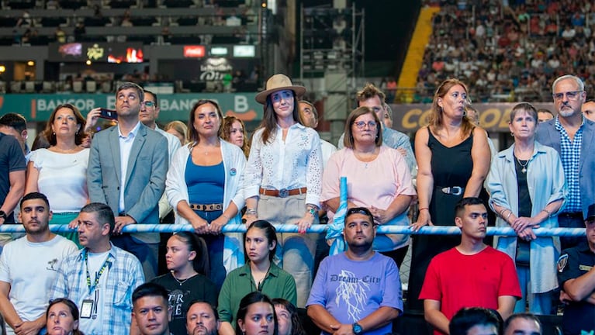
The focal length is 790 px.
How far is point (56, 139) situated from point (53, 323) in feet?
6.13

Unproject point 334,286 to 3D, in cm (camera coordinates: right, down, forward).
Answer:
(27, 86, 574)

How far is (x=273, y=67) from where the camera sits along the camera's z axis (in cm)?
2594

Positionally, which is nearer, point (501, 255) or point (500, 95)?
point (501, 255)

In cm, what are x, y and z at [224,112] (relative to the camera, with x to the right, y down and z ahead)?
(-215, -163, 2338)

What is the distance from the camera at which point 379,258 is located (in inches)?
227

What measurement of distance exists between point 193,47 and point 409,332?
71.4 feet

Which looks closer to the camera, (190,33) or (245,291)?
(245,291)

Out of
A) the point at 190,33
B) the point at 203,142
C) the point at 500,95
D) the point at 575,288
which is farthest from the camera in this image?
the point at 190,33

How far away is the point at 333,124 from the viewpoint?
23.8 meters

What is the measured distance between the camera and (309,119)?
301 inches

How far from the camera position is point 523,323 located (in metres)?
4.80

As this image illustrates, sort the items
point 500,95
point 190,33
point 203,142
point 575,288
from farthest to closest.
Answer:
point 190,33, point 500,95, point 203,142, point 575,288

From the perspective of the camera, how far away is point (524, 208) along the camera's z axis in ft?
19.3

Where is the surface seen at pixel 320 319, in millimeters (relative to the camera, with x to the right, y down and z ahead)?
(166, 1079, 5645)

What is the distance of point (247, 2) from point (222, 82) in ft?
17.2

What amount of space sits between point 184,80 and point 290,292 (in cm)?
2150

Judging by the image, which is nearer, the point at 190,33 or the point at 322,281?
the point at 322,281

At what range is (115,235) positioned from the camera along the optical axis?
6188 millimetres

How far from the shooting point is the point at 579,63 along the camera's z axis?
75.4 feet

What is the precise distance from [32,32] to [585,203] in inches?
1014

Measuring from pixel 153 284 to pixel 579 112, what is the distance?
3522mm

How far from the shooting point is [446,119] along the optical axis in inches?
247
